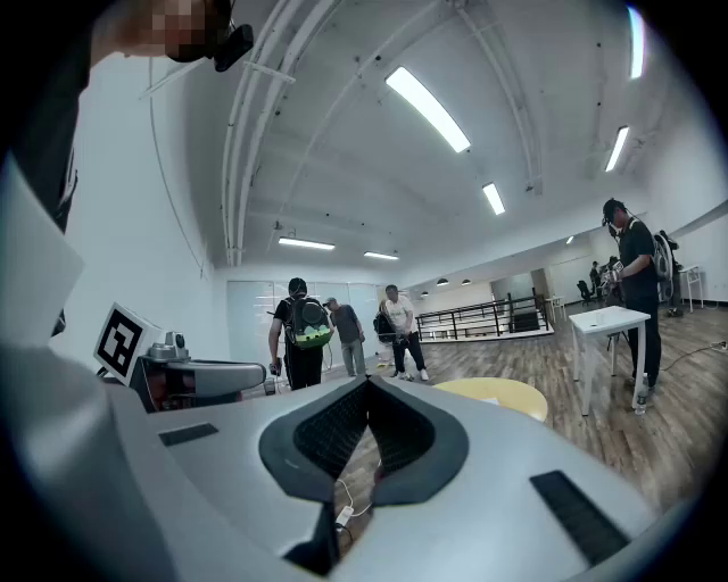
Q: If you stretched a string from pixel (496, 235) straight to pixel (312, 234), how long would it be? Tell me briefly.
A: Estimated: 5.02 m.
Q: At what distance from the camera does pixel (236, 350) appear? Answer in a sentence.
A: That's 3.05 m.
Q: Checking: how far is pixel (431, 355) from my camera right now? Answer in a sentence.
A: It's 4.12 m away.
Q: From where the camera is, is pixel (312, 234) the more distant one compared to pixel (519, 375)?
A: Yes
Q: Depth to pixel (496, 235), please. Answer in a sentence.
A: It's about 3.98 m away.
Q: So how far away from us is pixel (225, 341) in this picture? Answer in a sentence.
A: That's 2.95 m.
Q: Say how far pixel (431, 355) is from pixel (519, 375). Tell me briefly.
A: Best guess: 2.41 m.
